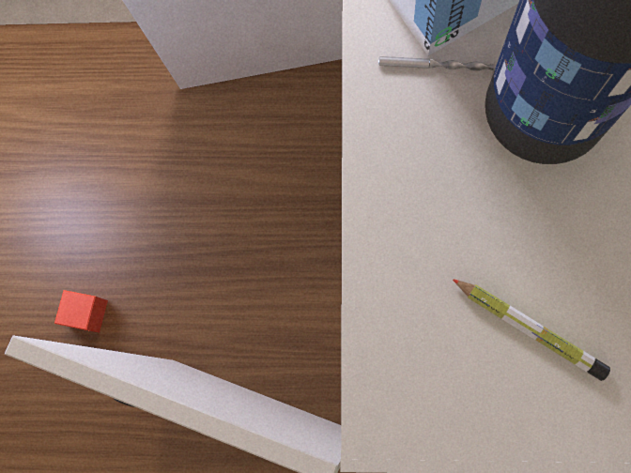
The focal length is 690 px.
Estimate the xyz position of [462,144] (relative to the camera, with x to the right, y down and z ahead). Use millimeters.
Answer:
(106, -66, 496)

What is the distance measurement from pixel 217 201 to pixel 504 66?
22.06 inches

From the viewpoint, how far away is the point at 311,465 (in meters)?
0.46

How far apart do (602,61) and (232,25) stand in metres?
0.57

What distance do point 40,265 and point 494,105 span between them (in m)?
0.68

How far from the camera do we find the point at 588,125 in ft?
1.36

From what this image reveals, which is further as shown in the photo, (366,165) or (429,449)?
(366,165)

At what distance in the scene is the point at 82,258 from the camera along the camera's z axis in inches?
36.36

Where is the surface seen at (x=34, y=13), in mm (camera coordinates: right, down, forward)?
(-805, -639, 2003)

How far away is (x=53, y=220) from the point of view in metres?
0.94

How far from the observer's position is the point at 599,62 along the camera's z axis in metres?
0.34

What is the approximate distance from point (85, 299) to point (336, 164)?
36.2 cm

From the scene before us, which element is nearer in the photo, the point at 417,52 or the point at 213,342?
the point at 417,52

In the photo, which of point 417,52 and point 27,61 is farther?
point 27,61

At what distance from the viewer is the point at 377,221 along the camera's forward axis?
1.605 feet

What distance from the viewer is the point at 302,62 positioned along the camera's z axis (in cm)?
94.2

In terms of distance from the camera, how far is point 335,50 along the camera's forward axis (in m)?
0.92

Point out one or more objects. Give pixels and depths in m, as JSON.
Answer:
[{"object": "pencil", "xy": [535, 330], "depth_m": 0.453}, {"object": "cube", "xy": [81, 311], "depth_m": 0.864}]
